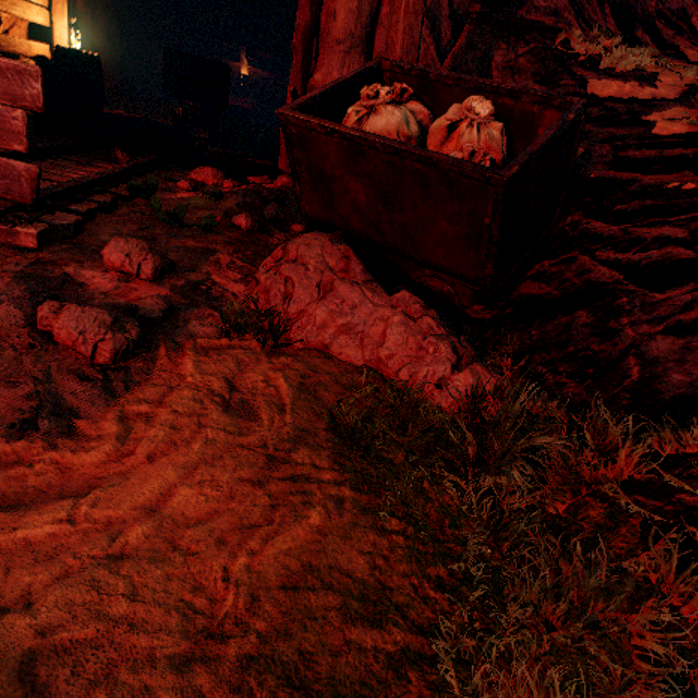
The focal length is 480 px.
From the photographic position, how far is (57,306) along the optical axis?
2.45 metres

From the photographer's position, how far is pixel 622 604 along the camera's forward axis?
5.09 ft

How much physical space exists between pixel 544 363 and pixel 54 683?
7.75 feet

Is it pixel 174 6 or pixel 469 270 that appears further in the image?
pixel 174 6

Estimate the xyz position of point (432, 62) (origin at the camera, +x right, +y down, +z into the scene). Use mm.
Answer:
(829, -2775, 4754)

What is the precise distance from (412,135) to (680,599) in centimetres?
259

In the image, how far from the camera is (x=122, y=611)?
1451 mm

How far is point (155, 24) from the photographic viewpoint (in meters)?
16.2

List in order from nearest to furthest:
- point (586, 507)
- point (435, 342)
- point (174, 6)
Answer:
point (586, 507)
point (435, 342)
point (174, 6)

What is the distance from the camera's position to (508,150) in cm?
313

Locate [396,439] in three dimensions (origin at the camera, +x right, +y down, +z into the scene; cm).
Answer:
(22, 41, 213)

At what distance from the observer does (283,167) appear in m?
8.13

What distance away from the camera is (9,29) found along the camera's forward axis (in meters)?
9.44

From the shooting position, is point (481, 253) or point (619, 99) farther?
point (619, 99)

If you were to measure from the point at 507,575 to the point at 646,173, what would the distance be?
2930 millimetres

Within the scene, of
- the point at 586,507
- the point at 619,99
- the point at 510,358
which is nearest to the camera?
the point at 586,507

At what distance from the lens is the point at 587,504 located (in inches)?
77.7

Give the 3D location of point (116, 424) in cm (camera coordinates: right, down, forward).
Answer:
(-96, 32, 211)

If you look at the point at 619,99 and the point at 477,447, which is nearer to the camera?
the point at 477,447

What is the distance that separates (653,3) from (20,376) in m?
7.21

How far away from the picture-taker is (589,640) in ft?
4.57

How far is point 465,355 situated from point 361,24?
3.56 m

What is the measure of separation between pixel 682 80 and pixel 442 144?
311cm
